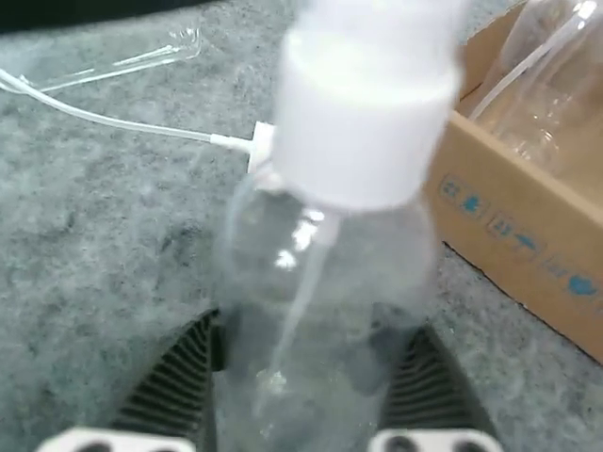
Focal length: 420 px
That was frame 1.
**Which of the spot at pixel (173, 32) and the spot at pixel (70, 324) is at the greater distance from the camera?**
spot at pixel (173, 32)

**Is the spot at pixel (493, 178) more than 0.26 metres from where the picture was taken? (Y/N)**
N.

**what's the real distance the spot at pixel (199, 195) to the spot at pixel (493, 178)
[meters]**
0.115

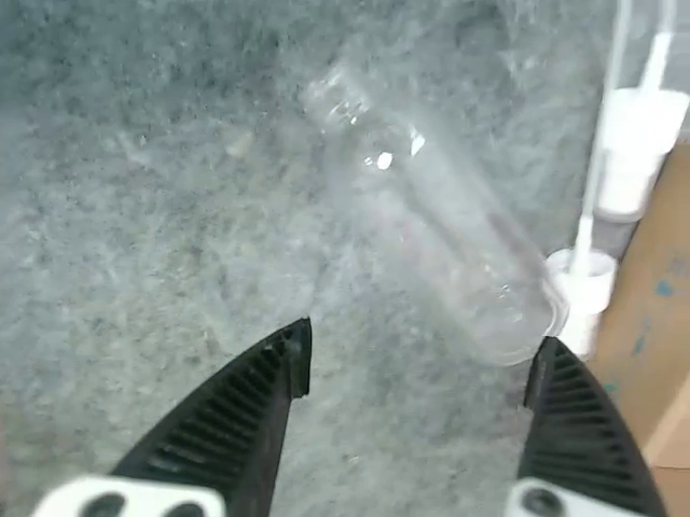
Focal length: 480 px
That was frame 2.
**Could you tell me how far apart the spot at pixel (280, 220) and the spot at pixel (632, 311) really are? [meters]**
0.138

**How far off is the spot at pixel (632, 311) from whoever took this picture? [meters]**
0.186

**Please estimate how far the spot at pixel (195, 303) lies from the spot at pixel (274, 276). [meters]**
0.032

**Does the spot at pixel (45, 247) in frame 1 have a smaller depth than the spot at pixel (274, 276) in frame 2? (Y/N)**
Y.

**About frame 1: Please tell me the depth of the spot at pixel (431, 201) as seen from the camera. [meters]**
0.173

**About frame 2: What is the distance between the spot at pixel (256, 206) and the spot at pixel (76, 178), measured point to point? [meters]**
0.062

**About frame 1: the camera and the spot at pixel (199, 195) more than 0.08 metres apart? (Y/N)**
Y.

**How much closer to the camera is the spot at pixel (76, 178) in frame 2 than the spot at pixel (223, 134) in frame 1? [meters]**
0.037

